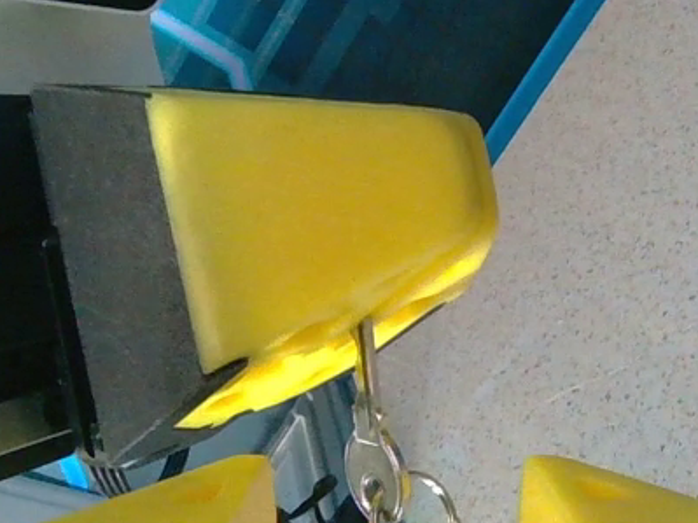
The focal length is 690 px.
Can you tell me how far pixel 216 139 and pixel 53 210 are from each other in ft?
0.141

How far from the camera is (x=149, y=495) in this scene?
81 millimetres

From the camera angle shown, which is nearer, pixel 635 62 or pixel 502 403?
pixel 502 403

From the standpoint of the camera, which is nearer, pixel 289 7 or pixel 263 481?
pixel 263 481

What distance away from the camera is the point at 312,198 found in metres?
0.080

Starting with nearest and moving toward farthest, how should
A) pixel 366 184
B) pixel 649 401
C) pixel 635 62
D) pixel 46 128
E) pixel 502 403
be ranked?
pixel 366 184
pixel 46 128
pixel 649 401
pixel 502 403
pixel 635 62

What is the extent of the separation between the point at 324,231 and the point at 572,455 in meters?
0.373

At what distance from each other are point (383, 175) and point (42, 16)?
0.094m

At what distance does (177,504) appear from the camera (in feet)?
0.258

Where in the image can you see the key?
(369, 460)

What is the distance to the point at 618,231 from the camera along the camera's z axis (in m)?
0.461

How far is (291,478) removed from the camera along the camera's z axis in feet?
2.373

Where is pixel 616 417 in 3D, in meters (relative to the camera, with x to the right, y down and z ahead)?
(0.154, 0.090, 0.390)

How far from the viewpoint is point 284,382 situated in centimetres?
10.7

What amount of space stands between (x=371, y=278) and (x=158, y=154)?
0.096ft

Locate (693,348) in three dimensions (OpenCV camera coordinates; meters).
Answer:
(0.188, 0.048, 0.365)

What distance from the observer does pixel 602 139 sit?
1.720 feet

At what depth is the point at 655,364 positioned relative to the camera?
0.382 m
